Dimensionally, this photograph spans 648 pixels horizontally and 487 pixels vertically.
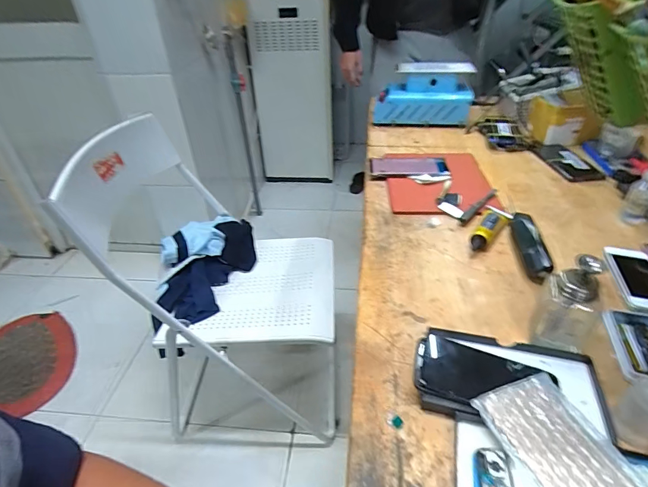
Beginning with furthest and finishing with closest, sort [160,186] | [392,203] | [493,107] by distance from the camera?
[160,186] > [493,107] > [392,203]

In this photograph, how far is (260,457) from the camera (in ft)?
3.44

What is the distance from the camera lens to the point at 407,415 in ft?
1.30

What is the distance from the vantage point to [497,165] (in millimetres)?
809

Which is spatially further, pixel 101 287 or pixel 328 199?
pixel 328 199

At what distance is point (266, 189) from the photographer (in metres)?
2.10

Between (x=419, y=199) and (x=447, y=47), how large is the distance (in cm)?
91.0

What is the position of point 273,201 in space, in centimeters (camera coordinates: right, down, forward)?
(-26.5, -21.9, 201.4)

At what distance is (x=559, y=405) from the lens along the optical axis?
0.37 metres

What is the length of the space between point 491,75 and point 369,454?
6.015 feet

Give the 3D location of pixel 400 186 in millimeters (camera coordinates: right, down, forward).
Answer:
(152, -113, 760)

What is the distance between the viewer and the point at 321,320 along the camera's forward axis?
87.2 cm

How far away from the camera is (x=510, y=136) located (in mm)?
872

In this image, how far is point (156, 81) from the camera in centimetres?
108.1

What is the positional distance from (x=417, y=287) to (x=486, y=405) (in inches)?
7.74

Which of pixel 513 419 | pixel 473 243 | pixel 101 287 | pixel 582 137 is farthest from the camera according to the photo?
pixel 101 287

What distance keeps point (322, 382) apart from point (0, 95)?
1356mm

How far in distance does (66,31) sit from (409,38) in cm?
101.5

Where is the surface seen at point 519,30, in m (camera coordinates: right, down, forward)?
(0.756, -0.823, 1.490)

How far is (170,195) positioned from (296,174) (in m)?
0.91

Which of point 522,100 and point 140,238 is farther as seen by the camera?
point 140,238

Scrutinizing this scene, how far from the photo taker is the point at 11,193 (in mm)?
1409

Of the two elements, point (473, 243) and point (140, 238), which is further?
point (140, 238)
